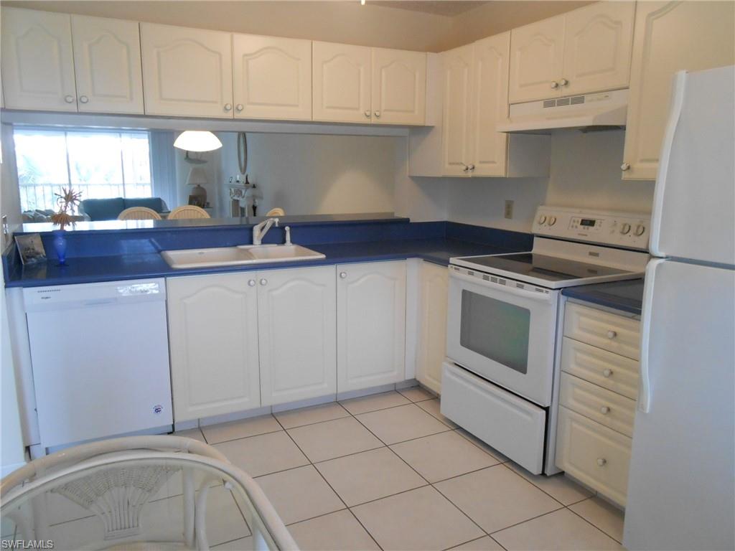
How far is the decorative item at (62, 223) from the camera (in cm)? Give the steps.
Edges: (73, 189), (58, 262)
Real span ≈ 38.9 cm
Apparent span = sqrt((73 - 58)^2 + (262 - 189)^2) = 75 px
Focal length ≈ 550 px
Distance = focal length * real span / apparent span = 550 * 38.9 / 75 = 285.3 cm
